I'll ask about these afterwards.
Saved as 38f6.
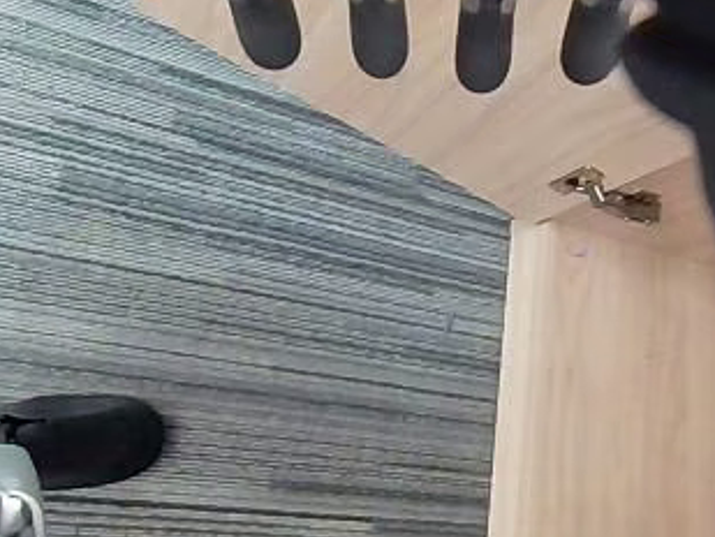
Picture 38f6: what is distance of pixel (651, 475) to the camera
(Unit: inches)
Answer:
22.6 inches.
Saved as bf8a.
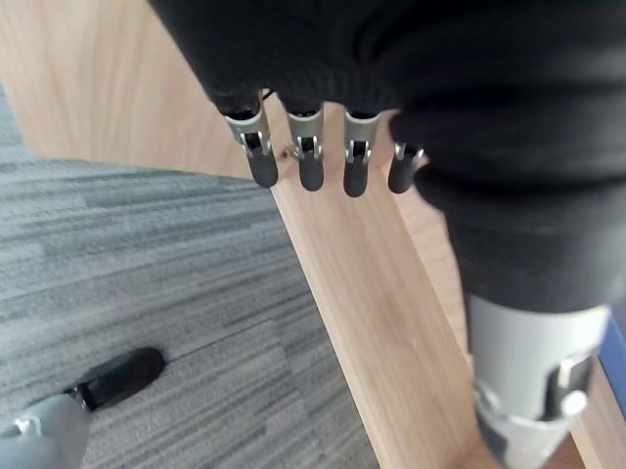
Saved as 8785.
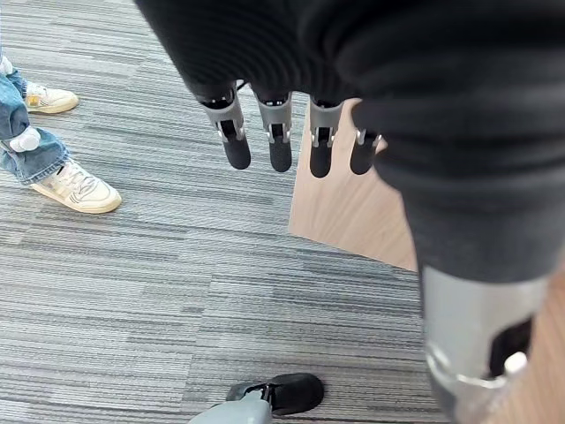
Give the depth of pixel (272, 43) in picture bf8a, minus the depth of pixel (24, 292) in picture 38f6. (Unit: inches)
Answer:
-18.1 inches.
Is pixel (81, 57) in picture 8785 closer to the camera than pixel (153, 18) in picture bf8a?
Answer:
No.
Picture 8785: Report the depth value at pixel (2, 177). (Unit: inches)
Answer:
26.8 inches.
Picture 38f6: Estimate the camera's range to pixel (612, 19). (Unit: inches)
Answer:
5.8 inches.
